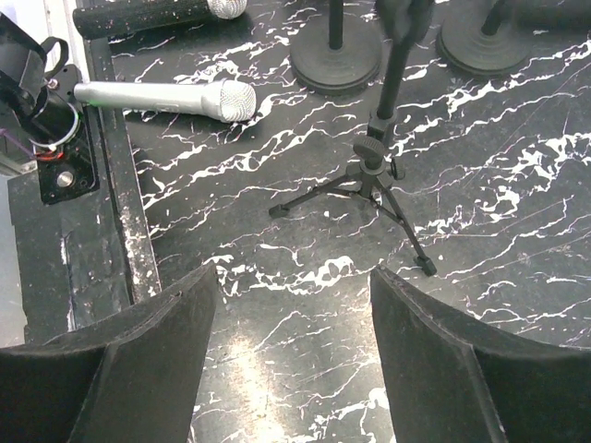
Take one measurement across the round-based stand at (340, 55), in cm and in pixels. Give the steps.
Physical size ≈ 10.9 cm
Endpoints: (291, 57), (380, 54)
Size in pixels = √((380 − 291)² + (57 − 54)²) = 89 px
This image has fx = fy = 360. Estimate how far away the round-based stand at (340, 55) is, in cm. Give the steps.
Distance = focal length × physical size / size in pixels = 360 × 10.9 / 89 = 44.1 cm
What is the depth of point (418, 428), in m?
0.090
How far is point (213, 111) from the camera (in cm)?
41.3
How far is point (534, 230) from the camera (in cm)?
36.9
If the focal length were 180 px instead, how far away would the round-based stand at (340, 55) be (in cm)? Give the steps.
Distance = focal length × physical size / size in pixels = 180 × 10.9 / 89 = 22.0 cm
